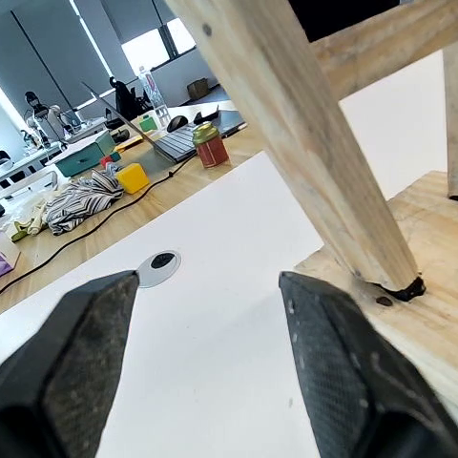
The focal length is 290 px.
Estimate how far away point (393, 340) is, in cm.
14.9
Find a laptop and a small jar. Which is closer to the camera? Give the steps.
Laptop: pixel (185, 150), depth ≈ 68.8 cm
Small jar: pixel (208, 143), depth ≈ 52.7 cm
Compare the depths: 52.7 < 68.8
Closer to the camera: small jar
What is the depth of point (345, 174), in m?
0.117
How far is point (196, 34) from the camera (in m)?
0.108
